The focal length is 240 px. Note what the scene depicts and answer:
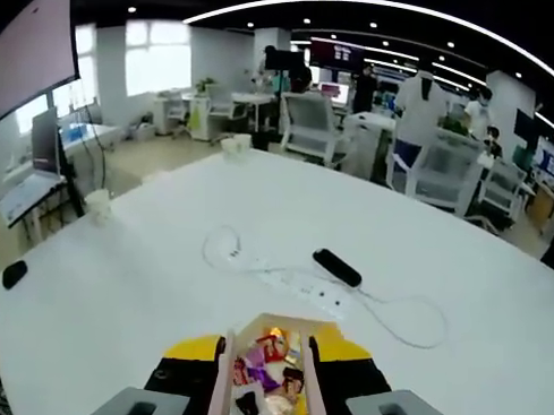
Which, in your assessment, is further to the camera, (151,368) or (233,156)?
(233,156)

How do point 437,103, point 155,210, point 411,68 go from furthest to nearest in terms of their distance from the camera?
1. point 411,68
2. point 437,103
3. point 155,210

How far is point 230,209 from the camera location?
64.4cm

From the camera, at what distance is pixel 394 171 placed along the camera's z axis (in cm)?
159.9

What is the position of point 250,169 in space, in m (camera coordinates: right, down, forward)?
(-0.098, -0.146, 0.900)

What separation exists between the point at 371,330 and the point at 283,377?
0.572 ft

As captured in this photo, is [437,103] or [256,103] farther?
[256,103]

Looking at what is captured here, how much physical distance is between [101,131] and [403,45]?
20.149 ft

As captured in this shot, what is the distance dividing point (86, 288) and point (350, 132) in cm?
254.8

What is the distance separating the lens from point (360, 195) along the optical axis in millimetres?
779

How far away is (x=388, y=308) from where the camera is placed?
1.278 ft

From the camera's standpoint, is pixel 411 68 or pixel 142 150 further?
pixel 411 68

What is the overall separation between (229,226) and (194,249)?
0.110m

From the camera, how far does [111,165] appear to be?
3052 mm

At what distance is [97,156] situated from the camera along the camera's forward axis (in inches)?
78.14

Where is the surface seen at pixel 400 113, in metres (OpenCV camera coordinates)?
(1.091, -0.848, 1.816)

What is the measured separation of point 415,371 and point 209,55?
21.255 feet

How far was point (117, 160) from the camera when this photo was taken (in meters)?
3.253

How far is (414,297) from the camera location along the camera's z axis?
0.409 m

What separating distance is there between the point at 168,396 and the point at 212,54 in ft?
21.351

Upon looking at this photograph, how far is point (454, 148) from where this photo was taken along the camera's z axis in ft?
3.862

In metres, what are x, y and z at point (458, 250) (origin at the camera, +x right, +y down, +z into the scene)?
(0.533, 0.113, 0.551)

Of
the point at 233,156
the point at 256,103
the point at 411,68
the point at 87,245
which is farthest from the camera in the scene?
the point at 411,68
